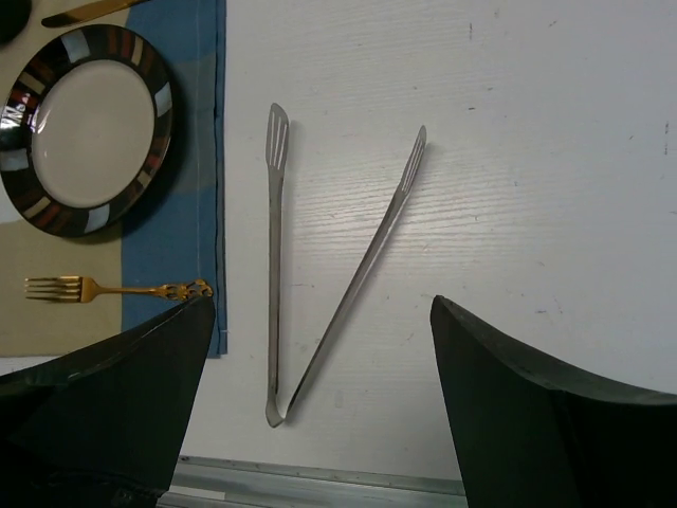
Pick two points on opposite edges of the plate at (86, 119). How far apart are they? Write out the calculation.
Actual size: about 22.2 cm
Opposite edges: (36, 227), (133, 32)
Size in the image = sqrt((133 - 36)^2 + (227 - 32)^2) = 218 px
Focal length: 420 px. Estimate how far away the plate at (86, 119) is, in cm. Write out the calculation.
Distance = focal length * actual size / size in the image = 420 * 22.2 / 218 = 42.8 cm
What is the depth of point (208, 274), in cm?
39.2
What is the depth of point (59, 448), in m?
0.07
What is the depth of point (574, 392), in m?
0.07
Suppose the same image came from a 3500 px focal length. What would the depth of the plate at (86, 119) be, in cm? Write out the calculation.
Distance = focal length * actual size / size in the image = 3500 * 22.2 / 218 = 356.4 cm
